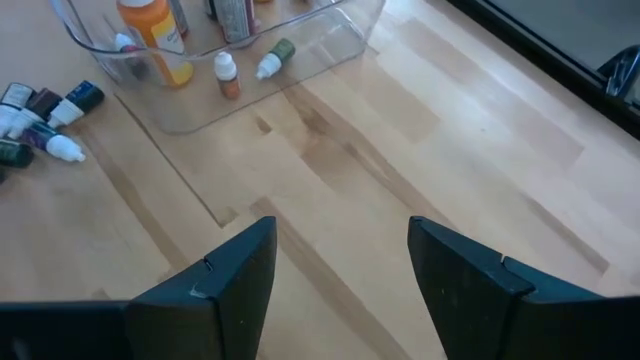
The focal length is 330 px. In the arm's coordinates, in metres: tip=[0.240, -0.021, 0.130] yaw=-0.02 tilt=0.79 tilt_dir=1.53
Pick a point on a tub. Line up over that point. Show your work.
Tub: at (330, 45)
Where the gripper would land: (328, 286)
Offset right in the picture ≈ 0.003 m
Offset up in the picture ≈ 0.238 m
Picture right, in the arm's axes = (cos(yaw), sin(yaw)) = (cos(-0.02), sin(-0.02)) = (1.000, -0.020)
Picture up, in the arm's axes = (-sin(yaw), cos(yaw)) = (0.020, 1.000)
Move = offset right · picture right + offset up · picture up = 0.003 · (1.000, -0.020) + 0.238 · (0.020, 1.000) = (0.008, 0.238) m
New position = tip + move = (0.240, -0.021) + (0.008, 0.238) = (0.248, 0.217) m
Distance to move = √(0.008² + 0.238²) = 0.238 m
Already lined up (within 0.02 m)? 0.238 ≥ 0.02, so no
